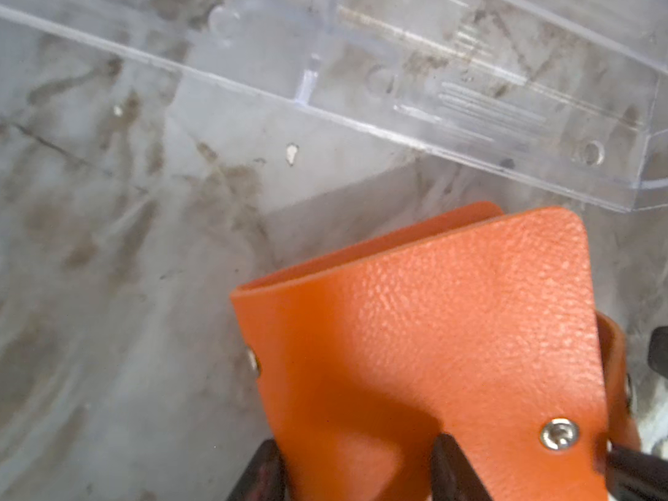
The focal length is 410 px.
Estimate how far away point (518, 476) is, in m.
0.095
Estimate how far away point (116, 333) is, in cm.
8.9
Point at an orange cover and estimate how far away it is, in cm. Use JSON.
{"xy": [427, 332], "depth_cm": 8.6}
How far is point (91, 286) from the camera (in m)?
0.087
